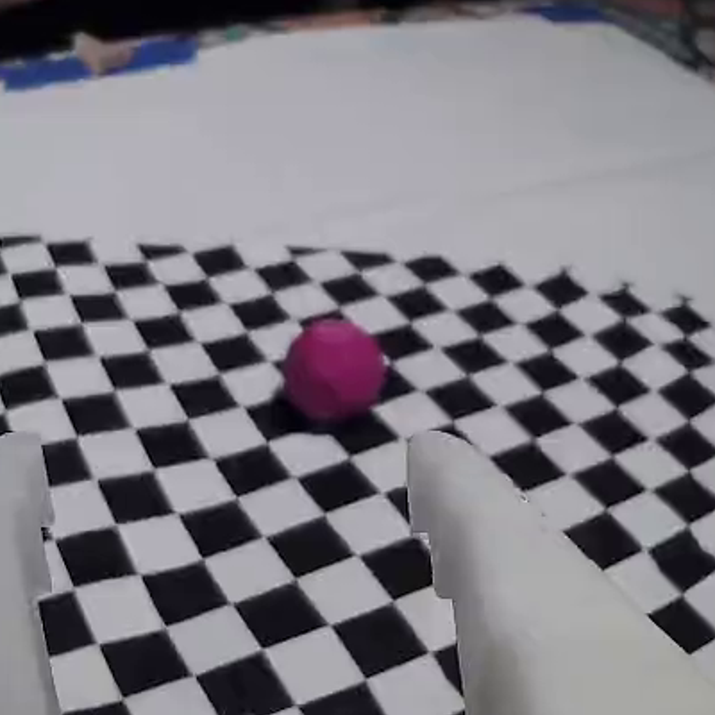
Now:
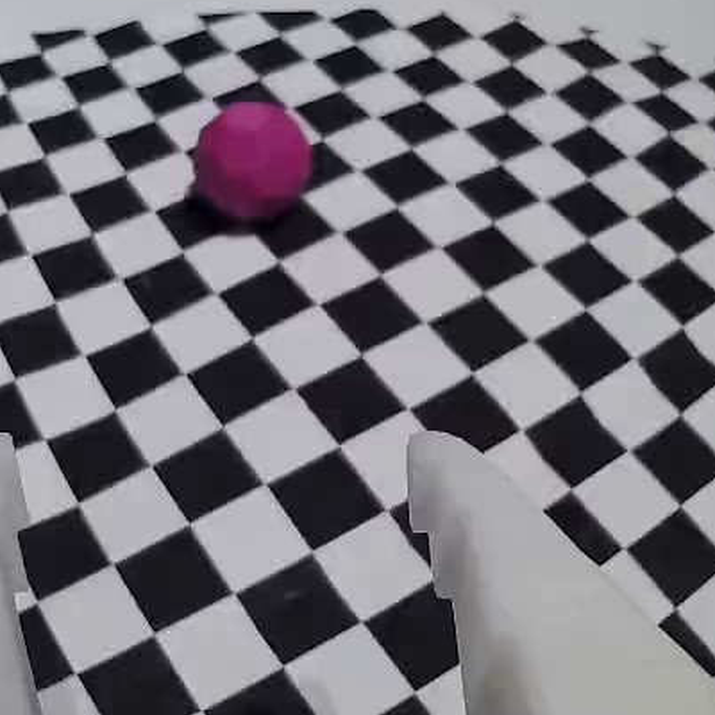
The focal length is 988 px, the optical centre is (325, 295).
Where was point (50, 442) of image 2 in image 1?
[144, 577]
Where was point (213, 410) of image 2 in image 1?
[288, 566]
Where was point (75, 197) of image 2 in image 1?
[175, 388]
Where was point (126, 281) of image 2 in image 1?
[217, 461]
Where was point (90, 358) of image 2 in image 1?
[182, 516]
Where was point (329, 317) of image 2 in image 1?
[391, 503]
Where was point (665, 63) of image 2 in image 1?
[691, 312]
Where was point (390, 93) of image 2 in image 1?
[451, 329]
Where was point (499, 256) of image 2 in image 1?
[536, 466]
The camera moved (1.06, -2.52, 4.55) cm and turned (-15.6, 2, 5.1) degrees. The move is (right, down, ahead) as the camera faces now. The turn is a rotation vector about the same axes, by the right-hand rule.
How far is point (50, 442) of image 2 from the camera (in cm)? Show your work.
In image 1: (144, 577)
Lens distortion: too large to triangulate
Depth ≈ 23.2 cm
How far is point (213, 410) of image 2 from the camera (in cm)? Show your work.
In image 1: (288, 566)
Lens distortion: too large to triangulate
Depth ≈ 23.9 cm
